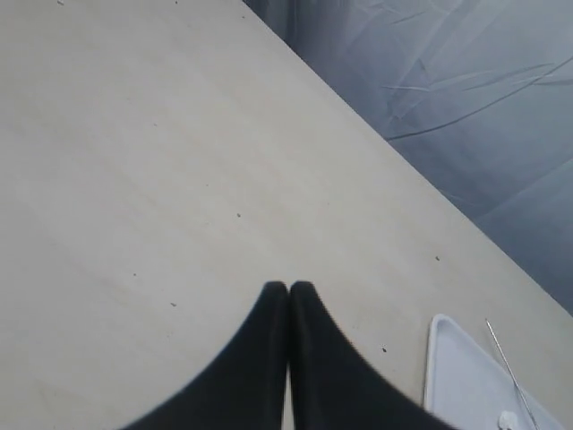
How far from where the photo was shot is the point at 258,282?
13.11 inches

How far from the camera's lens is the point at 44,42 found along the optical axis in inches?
13.34

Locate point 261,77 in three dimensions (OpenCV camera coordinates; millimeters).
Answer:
(-29, -144, 541)

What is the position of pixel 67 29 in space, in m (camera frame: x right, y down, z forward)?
(-0.178, -0.136, 0.365)

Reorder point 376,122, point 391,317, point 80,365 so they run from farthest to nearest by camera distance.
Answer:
point 376,122 → point 391,317 → point 80,365

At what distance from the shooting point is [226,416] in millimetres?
60

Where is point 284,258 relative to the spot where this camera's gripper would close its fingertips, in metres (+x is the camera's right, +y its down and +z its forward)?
(-0.003, 0.021, 0.249)

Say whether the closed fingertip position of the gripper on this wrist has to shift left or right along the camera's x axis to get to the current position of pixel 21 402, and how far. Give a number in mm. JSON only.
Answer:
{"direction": "left", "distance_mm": 120}

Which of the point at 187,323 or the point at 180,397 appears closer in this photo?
the point at 180,397

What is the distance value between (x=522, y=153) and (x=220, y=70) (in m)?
0.556

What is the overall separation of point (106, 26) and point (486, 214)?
72.4 cm

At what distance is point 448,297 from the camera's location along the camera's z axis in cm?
51.1

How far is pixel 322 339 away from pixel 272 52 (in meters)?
0.566

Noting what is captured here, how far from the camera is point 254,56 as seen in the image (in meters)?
0.563

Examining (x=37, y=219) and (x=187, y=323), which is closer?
(x=37, y=219)

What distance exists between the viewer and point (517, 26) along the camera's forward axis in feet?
2.228

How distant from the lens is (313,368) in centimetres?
7.6

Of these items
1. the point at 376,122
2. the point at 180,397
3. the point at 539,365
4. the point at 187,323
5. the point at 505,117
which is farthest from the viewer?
the point at 376,122

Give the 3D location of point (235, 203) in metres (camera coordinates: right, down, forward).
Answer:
(-0.042, 0.008, 0.370)

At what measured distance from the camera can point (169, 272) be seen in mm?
288

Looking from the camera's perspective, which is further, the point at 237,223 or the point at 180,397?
the point at 237,223

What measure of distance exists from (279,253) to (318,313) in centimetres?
27.2

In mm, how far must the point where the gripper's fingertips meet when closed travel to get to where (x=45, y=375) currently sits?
157

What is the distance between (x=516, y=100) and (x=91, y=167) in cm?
67.8

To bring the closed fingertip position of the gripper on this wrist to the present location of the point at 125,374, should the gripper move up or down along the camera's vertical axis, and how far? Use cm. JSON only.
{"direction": "down", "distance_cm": 6.3}

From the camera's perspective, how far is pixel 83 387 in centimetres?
21.9

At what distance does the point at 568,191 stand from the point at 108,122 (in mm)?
761
